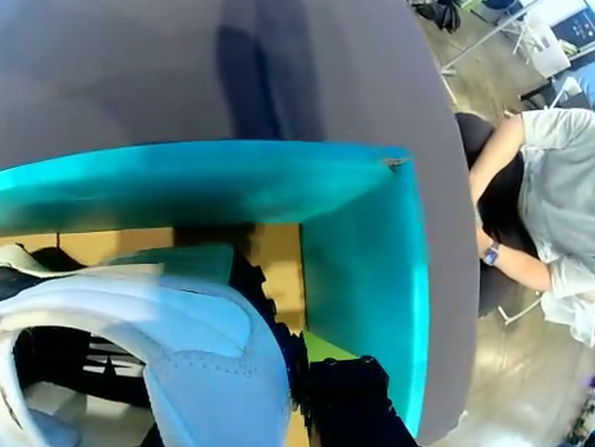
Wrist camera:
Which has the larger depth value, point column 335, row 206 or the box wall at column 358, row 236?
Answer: Point column 335, row 206.
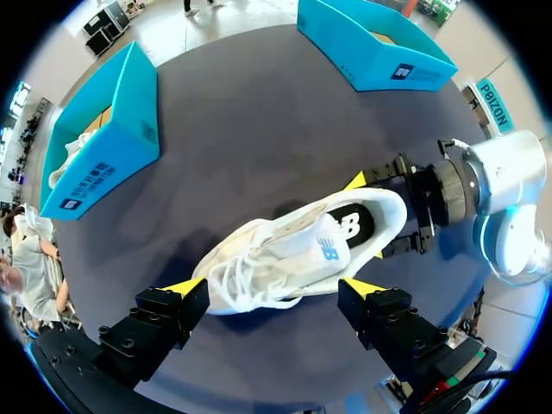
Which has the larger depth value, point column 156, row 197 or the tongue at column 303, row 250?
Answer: Point column 156, row 197.
